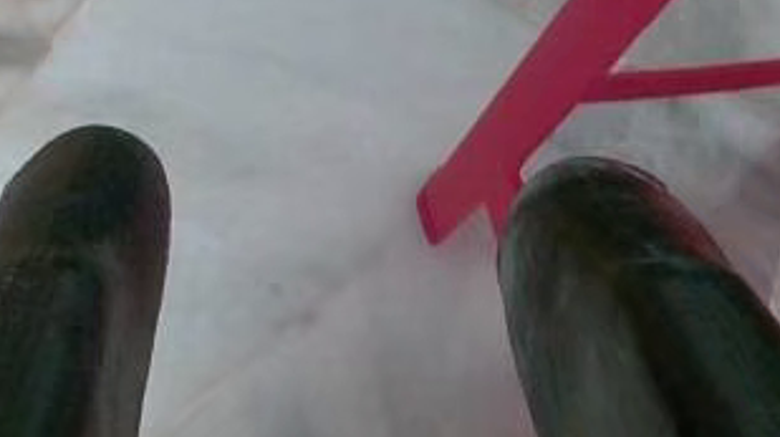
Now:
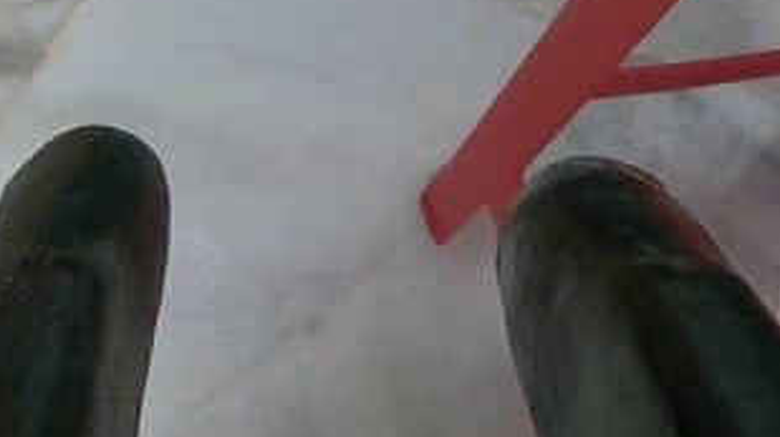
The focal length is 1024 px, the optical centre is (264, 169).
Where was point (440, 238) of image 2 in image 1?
[435, 238]
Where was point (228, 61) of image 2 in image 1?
[230, 60]
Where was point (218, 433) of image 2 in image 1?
[210, 422]
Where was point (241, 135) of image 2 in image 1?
[240, 131]
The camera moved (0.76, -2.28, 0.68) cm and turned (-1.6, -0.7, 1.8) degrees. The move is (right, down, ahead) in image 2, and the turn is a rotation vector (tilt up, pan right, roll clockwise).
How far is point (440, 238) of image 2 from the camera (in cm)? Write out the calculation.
In image 1: (435, 238)
Lens distortion: small
Without the rotation = (435, 238) rotated by (1.6, 0.7, -1.8) degrees = (449, 204)
Disparity in y = 204 - 238 = -34 px
Pixels from centre = 204 - 169 = 35 px
Depth = (focal length * move down - pixels from centre * move ahead) / disparity = (1024 * (-2.28) - 35 * 0.68) / (-34) = (-2334.72 - 23.8) / (-34) = -2358.52 / (-34) = 69.4 cm
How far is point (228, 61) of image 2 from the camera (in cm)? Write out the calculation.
In image 1: (230, 60)
Lens distortion: small
Without the rotation = (230, 60) rotated by (1.6, 0.7, -1.8) degrees = (239, 32)
Disparity in y = 32 - 61 = -29 px
Pixels from centre = 32 - 169 = -137 px
Depth = (focal length * move down - pixels from centre * move ahead) / disparity = (1024 * (-2.28) - (-137) * 0.68) / (-29) = (-2334.72 - (-93.16)) / (-29) = -2241.56 / (-29) = 77.3 cm
